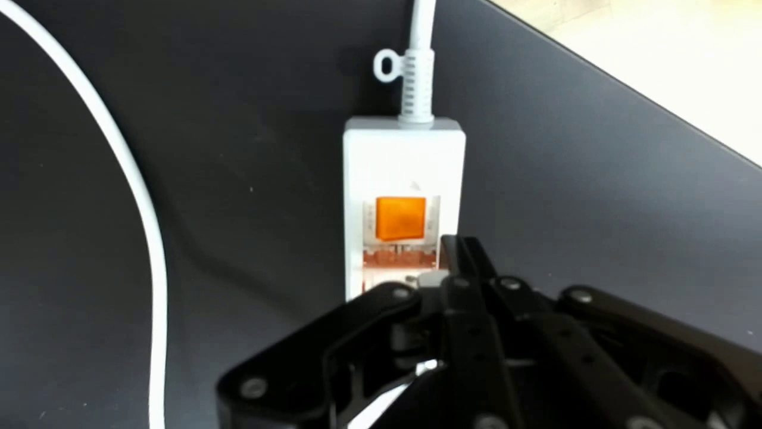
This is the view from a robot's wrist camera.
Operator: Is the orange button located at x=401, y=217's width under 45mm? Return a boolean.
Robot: True
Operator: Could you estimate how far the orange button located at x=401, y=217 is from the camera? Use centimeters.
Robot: 18.1cm
